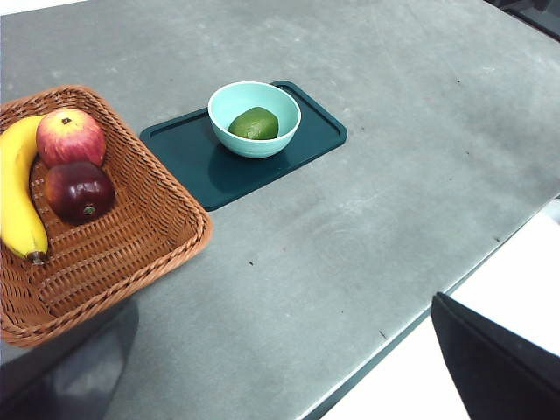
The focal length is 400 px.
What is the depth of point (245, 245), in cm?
45.6
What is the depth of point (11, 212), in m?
0.385
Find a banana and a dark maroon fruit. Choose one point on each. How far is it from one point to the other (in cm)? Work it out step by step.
Banana: at (19, 193), depth ≈ 40.5 cm
Dark maroon fruit: at (80, 192), depth ≈ 40.0 cm
Difference across the image ≈ 6.4 cm
Depth difference = 40.5 - 40.0 = 0.5 cm
Total distance = sqrt(difference across the image^2 + depth difference^2) = sqrt(6.4^2 + 0.5^2) = 6.4 cm
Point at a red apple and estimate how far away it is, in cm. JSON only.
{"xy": [71, 135], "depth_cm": 42.5}
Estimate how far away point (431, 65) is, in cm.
75.9
